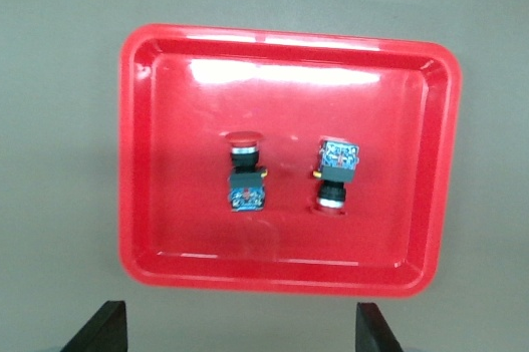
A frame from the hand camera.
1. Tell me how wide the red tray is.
~0.328 m
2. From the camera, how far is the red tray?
~0.418 m
